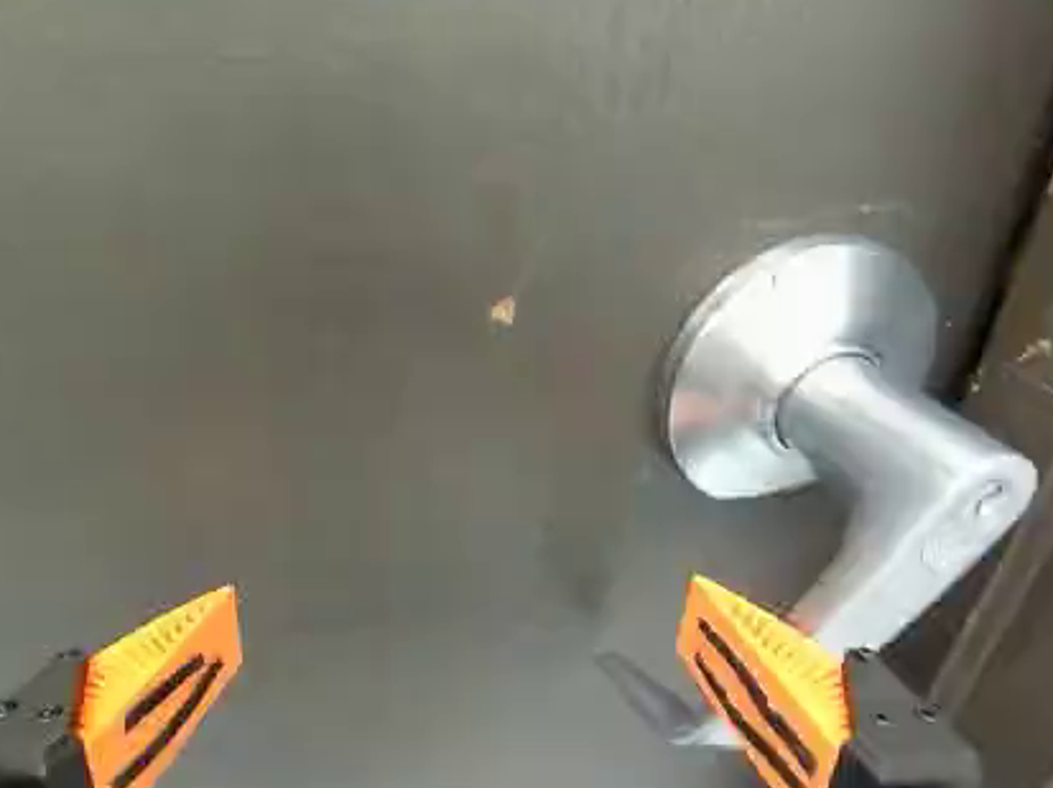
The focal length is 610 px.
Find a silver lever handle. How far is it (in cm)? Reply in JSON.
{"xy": [801, 363], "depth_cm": 17.5}
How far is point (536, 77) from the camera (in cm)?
14.6
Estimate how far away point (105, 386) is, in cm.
16.9
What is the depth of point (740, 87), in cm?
15.3
